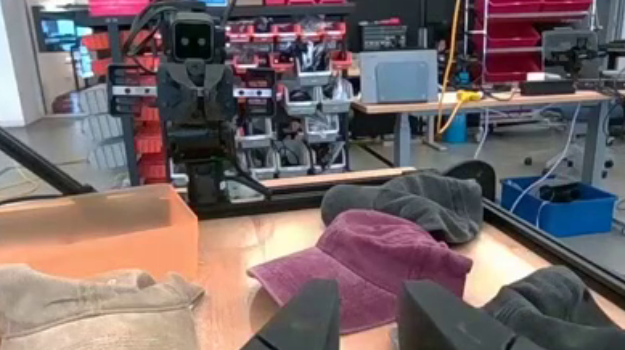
lateral gap from the gripper to the stitched brim @ [97, 349] - Left by 16.4 centimetres.
approach-axis distance from the fingertips to the stitched brim @ [97, 349] - 20.7 centimetres.
Image-frame vertical shift to point the fingers at the stitched brim @ [97, 349] - Down.
